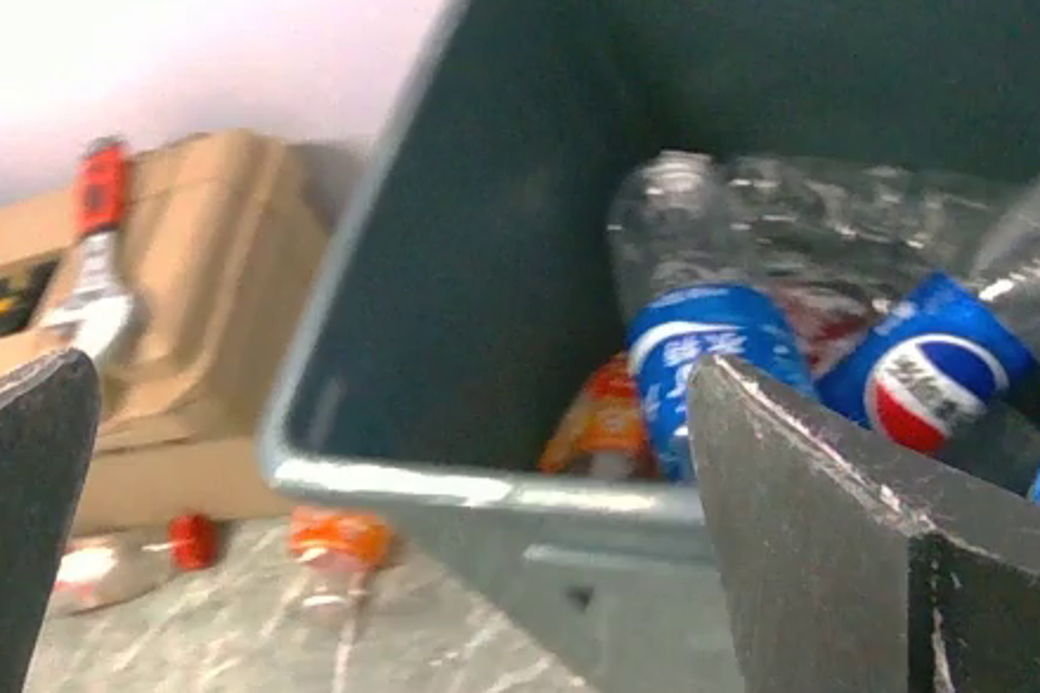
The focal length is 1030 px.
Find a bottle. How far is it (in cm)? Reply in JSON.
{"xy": [703, 311], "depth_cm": 39.9}
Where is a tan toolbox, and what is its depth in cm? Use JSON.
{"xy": [223, 232], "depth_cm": 67.9}
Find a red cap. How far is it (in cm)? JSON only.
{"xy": [195, 535], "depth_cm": 75.2}
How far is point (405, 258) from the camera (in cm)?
38.3
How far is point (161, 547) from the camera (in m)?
0.77
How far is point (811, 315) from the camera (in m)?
0.47
